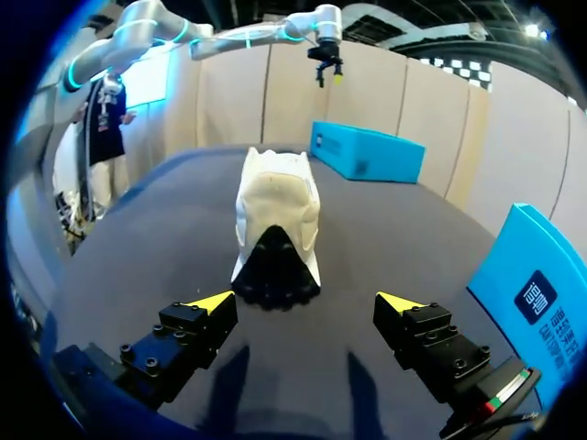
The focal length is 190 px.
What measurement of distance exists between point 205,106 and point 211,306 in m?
2.072

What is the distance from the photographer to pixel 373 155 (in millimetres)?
503

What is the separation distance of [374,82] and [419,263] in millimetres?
2054

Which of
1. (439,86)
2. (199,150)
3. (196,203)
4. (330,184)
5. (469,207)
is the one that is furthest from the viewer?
(439,86)

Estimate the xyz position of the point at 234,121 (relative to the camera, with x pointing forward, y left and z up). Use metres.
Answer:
(1.569, 0.694, 1.001)

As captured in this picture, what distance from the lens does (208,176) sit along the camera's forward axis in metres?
0.461

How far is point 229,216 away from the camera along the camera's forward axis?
30.4 cm

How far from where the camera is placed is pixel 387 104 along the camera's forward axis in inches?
64.25

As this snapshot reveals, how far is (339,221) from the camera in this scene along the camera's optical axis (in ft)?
1.072

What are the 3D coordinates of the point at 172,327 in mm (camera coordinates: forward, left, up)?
(62, 60, -46)

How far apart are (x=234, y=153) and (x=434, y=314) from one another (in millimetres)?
798

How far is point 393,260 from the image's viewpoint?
250 mm

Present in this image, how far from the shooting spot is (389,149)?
1.661 ft

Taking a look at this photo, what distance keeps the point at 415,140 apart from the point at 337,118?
0.906 m

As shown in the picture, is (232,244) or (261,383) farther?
(232,244)

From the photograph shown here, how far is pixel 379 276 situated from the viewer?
223mm

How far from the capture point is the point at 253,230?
0.143 metres

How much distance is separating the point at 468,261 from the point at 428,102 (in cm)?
213.3

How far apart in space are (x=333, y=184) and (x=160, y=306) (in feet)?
1.436

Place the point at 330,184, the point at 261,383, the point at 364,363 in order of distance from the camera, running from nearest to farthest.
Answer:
the point at 261,383 → the point at 364,363 → the point at 330,184

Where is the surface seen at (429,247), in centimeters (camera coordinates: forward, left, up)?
(28.6, -21.4, -3.7)

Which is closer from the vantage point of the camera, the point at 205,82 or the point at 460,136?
the point at 205,82

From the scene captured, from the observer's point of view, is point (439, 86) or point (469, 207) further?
point (439, 86)
